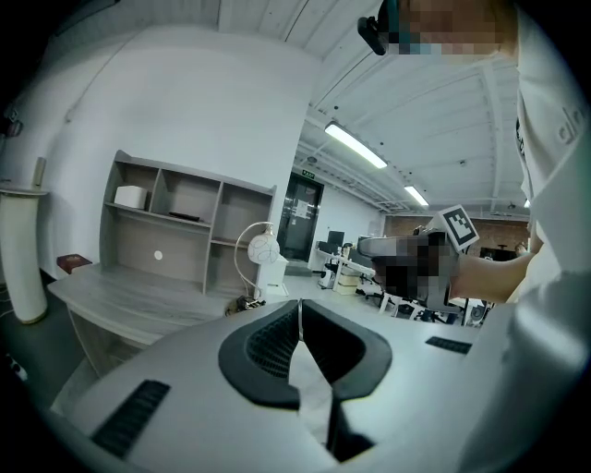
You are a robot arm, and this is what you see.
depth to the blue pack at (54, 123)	Not in the image
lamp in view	Yes
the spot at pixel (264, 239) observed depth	0.57 metres
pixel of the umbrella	Not in the image
